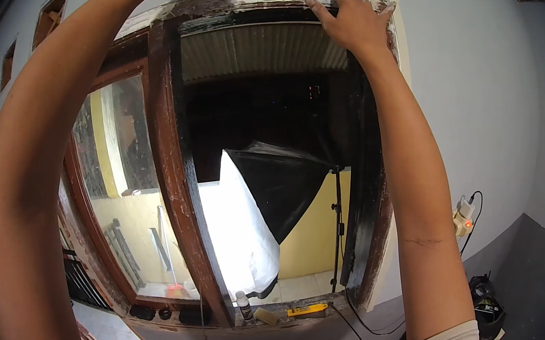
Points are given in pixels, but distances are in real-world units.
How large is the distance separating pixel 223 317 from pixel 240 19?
0.72 metres

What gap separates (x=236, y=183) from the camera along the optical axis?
0.67 m

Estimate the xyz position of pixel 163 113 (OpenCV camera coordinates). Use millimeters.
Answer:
(-186, -97, 314)

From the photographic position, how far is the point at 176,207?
36.6 cm

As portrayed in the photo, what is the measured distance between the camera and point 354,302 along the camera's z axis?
0.52 m

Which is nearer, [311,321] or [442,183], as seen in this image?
[442,183]

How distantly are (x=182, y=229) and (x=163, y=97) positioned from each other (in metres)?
0.25

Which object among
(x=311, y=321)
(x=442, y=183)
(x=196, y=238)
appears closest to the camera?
(x=442, y=183)

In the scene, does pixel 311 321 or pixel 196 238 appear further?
pixel 311 321

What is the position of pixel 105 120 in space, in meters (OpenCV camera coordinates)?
(-1.856, -0.573, 1.734)

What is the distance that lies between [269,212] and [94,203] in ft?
6.17

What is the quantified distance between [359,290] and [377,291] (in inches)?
2.44

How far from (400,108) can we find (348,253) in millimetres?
507

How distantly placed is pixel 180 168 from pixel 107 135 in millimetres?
2136

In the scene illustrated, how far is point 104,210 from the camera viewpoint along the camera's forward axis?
1.59 meters

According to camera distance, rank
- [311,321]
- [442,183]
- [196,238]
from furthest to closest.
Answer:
1. [311,321]
2. [196,238]
3. [442,183]

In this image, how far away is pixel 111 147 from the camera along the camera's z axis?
164.1 cm

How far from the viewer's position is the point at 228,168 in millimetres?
676

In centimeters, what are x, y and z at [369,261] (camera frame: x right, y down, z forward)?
(24.6, 23.0, 45.4)

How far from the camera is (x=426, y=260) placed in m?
0.18

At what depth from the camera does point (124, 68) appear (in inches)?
13.43

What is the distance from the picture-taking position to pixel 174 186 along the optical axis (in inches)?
13.90
